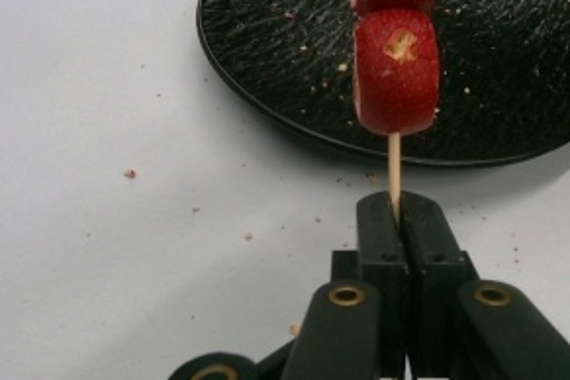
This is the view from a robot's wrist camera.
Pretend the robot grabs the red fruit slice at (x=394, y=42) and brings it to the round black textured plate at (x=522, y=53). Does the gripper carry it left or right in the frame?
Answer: right
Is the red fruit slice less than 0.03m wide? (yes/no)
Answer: yes
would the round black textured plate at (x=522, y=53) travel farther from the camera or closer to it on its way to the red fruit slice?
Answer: closer
